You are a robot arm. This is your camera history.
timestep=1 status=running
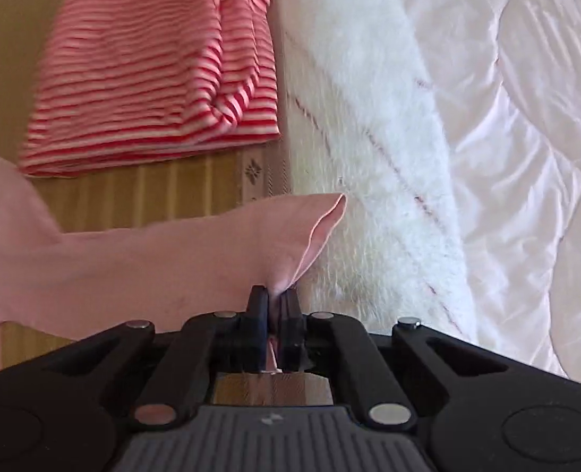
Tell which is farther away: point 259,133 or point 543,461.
point 259,133

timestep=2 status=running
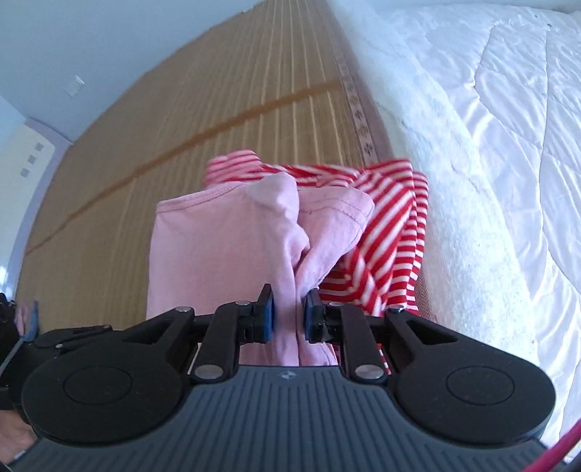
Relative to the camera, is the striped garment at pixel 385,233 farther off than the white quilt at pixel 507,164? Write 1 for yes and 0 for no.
0

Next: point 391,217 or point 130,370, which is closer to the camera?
point 130,370

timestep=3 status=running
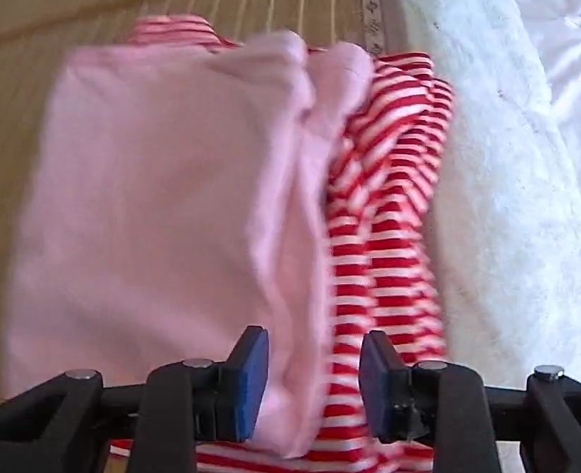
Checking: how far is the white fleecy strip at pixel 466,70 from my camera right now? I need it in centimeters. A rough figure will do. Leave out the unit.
37

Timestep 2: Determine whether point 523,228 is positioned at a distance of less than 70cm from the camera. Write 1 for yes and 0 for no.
1

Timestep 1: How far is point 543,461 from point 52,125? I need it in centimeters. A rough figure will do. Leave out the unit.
32

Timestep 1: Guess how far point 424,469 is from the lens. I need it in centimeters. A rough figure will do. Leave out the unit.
5

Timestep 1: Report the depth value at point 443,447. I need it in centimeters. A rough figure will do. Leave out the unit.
5

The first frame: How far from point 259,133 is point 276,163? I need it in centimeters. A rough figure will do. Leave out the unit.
2

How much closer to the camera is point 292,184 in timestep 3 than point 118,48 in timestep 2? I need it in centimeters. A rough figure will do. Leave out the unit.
63

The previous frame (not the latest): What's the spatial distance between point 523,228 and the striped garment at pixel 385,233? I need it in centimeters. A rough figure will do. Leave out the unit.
42

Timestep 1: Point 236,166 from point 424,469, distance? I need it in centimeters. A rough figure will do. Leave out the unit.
22

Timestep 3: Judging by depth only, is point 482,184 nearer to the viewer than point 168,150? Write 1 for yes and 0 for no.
0

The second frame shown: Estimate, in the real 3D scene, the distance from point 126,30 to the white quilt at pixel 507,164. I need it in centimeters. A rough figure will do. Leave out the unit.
149

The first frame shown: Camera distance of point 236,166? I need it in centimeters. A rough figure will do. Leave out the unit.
24

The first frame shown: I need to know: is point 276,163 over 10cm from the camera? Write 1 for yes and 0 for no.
1

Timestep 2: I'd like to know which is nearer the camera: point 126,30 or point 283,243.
point 283,243

